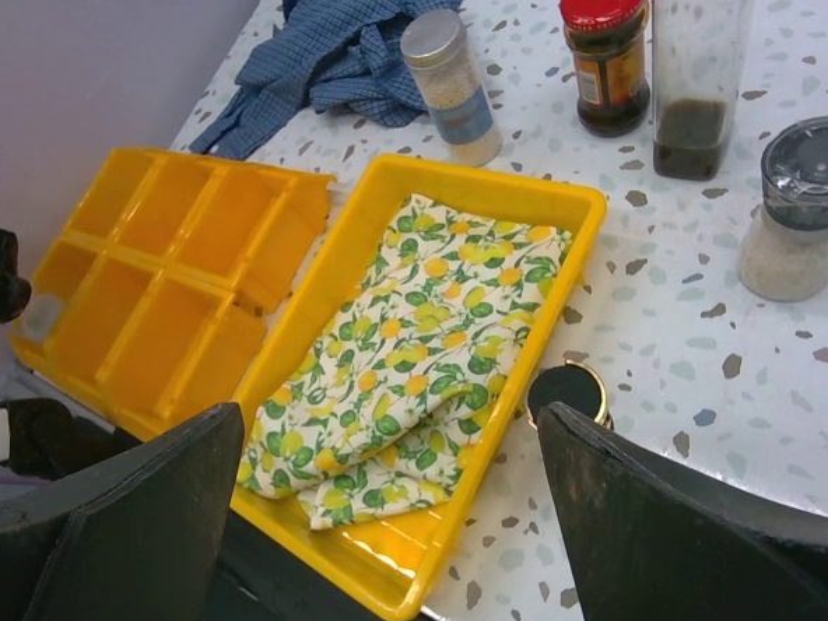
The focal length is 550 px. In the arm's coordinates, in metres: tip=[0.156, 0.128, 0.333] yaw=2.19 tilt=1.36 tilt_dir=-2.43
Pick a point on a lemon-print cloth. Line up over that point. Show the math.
Lemon-print cloth: pixel (374, 425)
Where the gripper would land: (569, 541)
Offset right in the image ≈ -0.134 m
Offset up in the image ≈ 0.092 m
Image right, in the arm's axes = (cos(yaw), sin(yaw)) = (cos(2.19), sin(2.19)) = (-0.580, 0.814)
Image up, in the arm's axes = (-sin(yaw), cos(yaw)) = (-0.814, -0.580)
Move = offset right * image right + offset up * image up = -0.134 * (-0.580, 0.814) + 0.092 * (-0.814, -0.580) = (0.003, -0.162) m
Goal = tip + move = (0.156, 0.128) + (0.003, -0.162) = (0.159, -0.034) m
Length of the move = sqrt(0.003^2 + (-0.162)^2) = 0.162 m
Lined up already (within 0.02 m)? 0.162 >= 0.02, so no
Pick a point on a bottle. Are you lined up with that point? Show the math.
Bottle: pixel (700, 35)
Where the gripper would land: (569, 541)
Offset right in the image ≈ 0.150 m
Offset up in the image ≈ 0.296 m
Image right, in the arm's axes = (cos(yaw), sin(yaw)) = (cos(2.19), sin(2.19)) = (-0.580, 0.814)
Image up, in the arm's axes = (-sin(yaw), cos(yaw)) = (-0.814, -0.580)
Move = offset right * image right + offset up * image up = 0.150 * (-0.580, 0.814) + 0.296 * (-0.814, -0.580) = (-0.328, -0.050) m
Goal = tip + move = (0.156, 0.128) + (-0.328, -0.050) = (-0.172, 0.078) m
Length of the move = sqrt((-0.328)^2 + (-0.050)^2) = 0.332 m
Lined up (within 0.02 m)? 0.332 >= 0.02, so no
